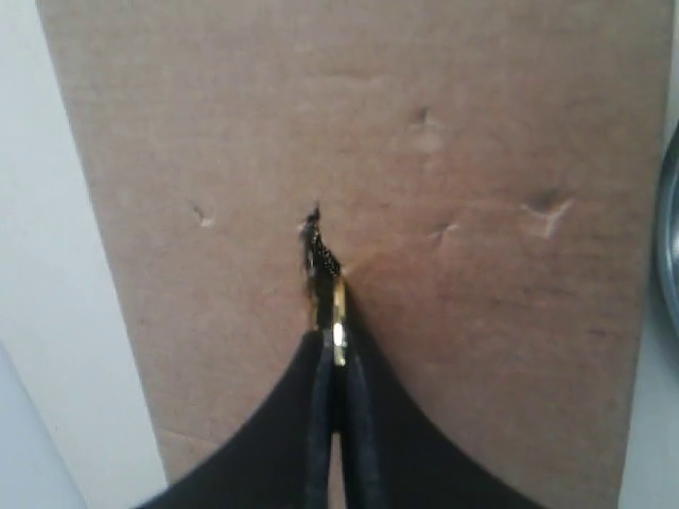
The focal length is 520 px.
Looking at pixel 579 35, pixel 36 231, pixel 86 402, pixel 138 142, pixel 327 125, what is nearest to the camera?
pixel 579 35

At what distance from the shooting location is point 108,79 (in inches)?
5.11

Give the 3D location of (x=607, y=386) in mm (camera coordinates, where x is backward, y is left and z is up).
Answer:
(-107, -55, -31)

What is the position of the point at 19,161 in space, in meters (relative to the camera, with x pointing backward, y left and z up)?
(-0.317, 0.191, 0.042)

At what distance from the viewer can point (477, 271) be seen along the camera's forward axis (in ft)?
0.358

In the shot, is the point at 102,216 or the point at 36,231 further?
the point at 36,231

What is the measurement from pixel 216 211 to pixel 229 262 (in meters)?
0.014

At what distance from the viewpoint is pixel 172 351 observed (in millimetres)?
157

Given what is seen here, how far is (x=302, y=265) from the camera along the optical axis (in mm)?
127

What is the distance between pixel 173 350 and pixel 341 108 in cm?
9.2

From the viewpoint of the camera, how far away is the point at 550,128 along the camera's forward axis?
94 mm

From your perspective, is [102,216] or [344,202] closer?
[344,202]

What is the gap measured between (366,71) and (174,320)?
9.2cm

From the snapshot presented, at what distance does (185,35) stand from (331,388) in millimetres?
82

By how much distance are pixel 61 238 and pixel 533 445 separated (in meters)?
0.303

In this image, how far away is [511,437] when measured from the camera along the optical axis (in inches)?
4.72

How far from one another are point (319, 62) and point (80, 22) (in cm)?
6.4

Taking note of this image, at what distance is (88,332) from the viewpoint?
350 mm

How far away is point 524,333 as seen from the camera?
110mm

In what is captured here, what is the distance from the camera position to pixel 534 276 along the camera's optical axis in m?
0.105

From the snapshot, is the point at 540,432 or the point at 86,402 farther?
the point at 86,402

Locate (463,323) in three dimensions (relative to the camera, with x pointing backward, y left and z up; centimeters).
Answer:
(-11.5, -2.7, -2.0)

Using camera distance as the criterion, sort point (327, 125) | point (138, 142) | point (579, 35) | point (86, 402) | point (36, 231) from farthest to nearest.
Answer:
point (86, 402) > point (36, 231) > point (138, 142) > point (327, 125) > point (579, 35)
